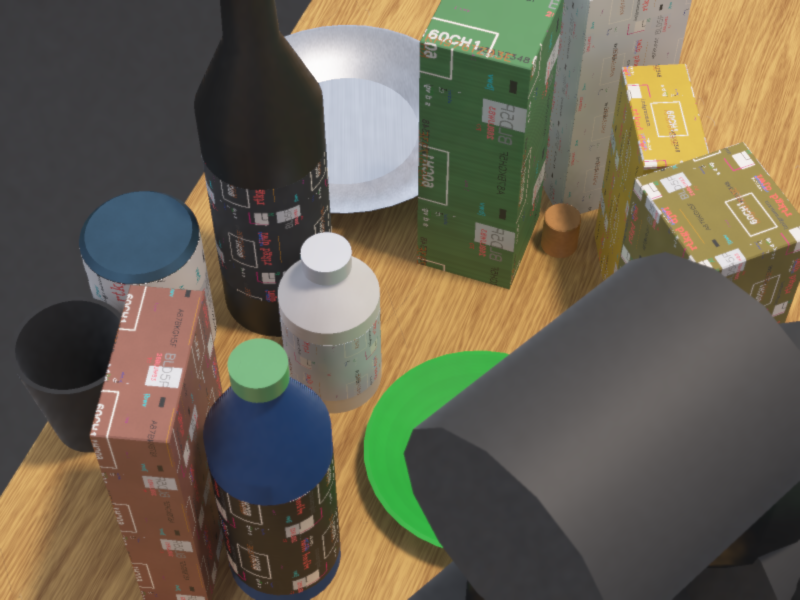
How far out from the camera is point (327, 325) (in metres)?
0.876

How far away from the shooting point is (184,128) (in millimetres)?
1974

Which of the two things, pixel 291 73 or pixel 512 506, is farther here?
pixel 291 73

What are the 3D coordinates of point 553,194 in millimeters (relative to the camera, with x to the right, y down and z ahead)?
(110, -75, 1046)

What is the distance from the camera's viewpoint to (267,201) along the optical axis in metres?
0.874

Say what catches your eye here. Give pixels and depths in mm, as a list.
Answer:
- bottle [332, 323]: 876 mm
- box [484, 133]: 896 mm

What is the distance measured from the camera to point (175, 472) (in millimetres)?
740

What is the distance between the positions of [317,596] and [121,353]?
0.707ft

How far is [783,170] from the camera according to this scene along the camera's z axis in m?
1.075

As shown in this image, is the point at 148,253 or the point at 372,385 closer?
the point at 148,253

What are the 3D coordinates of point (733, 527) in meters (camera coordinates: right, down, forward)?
(0.113, 0.077, 0.496)

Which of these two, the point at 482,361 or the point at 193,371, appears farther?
the point at 482,361

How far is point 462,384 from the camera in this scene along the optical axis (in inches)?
37.34

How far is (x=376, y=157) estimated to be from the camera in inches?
42.44

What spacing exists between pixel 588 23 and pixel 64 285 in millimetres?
1071

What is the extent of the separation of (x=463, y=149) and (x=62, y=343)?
0.280m

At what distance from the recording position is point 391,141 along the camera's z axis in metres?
1.088

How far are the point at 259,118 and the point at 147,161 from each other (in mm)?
1142
